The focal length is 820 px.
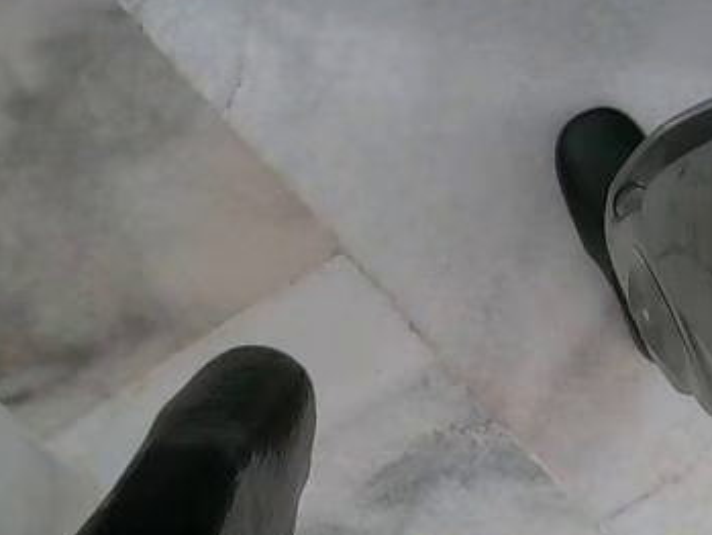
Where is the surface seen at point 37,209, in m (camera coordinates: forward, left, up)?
(0.634, 0.226, 0.040)

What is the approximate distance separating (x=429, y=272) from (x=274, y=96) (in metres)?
0.162

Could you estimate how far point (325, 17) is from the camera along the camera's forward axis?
576mm

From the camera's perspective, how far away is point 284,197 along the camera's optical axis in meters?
0.605

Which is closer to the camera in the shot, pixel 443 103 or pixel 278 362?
pixel 278 362

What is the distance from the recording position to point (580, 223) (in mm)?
556

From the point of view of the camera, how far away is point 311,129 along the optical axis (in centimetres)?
59.3

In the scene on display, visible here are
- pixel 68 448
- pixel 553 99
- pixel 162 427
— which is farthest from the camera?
pixel 68 448

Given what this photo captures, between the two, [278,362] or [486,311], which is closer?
[278,362]

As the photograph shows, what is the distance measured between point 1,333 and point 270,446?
63.5 cm

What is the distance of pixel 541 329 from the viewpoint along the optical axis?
0.588m

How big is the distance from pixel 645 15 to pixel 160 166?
0.347 metres

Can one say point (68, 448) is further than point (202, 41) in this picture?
Yes

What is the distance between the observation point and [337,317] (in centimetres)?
61.5

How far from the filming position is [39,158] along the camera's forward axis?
626mm

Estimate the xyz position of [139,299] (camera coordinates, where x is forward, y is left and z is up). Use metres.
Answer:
(0.627, 0.156, -0.025)

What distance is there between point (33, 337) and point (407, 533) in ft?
1.058

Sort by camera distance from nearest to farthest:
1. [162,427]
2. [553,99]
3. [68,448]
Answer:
[162,427] < [553,99] < [68,448]

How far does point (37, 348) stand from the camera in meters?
0.657

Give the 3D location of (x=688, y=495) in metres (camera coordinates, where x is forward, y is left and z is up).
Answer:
(0.588, -0.255, -0.174)

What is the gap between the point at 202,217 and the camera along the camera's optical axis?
0.608m

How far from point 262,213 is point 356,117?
0.096 metres

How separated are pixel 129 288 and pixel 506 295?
0.276m
